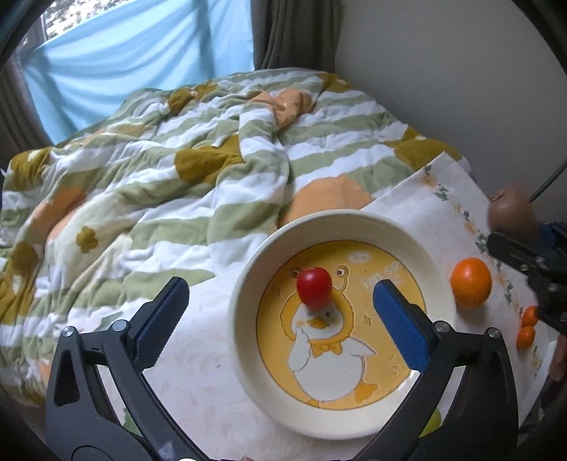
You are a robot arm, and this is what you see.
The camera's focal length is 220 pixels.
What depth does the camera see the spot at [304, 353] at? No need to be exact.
Around 15 cm.
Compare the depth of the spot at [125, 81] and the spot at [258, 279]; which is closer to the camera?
The spot at [258, 279].
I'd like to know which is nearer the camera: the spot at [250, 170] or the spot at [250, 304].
The spot at [250, 304].
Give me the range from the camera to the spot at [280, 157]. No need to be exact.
Around 50 cm.
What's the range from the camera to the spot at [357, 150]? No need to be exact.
Around 53 cm.
